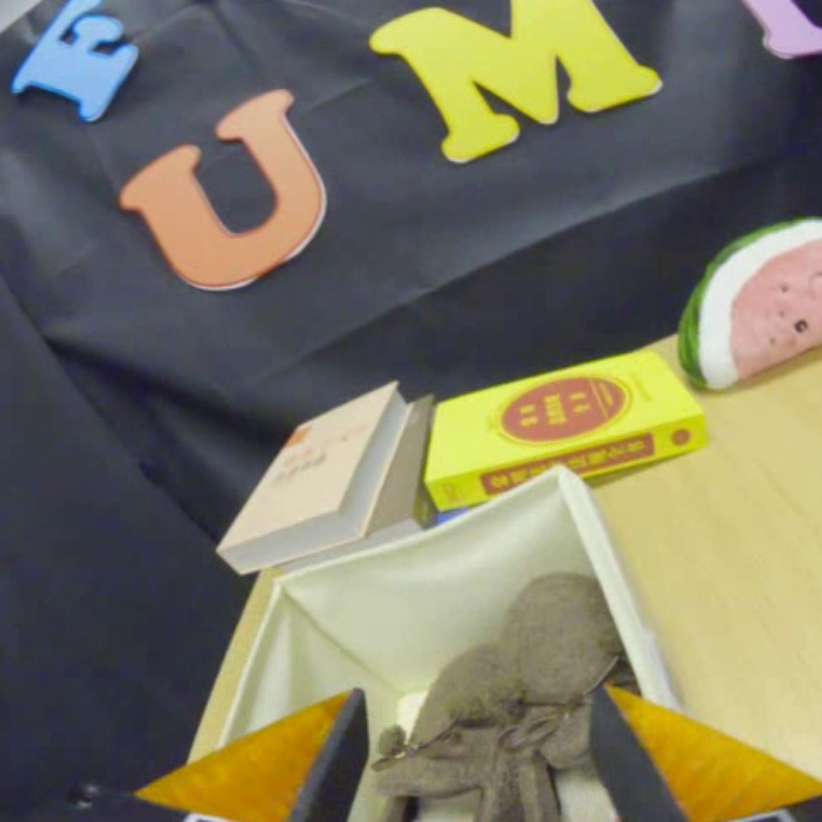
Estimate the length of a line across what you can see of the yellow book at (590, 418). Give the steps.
Actual size ≈ 27.4 cm
Endpoints: (428, 458), (692, 394)
Size in pixels = sqrt((692 - 428)^2 + (458 - 394)^2) = 272 px
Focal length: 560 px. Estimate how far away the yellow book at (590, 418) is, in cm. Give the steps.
Depth = focal length * actual size / size in pixels = 560 * 27.4 / 272 = 56.4 cm
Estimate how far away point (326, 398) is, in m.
0.882
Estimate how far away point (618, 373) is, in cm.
60.5
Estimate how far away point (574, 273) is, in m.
0.789
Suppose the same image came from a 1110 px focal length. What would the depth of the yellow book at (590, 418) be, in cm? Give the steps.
Depth = focal length * actual size / size in pixels = 1110 * 27.4 / 272 = 111.8 cm
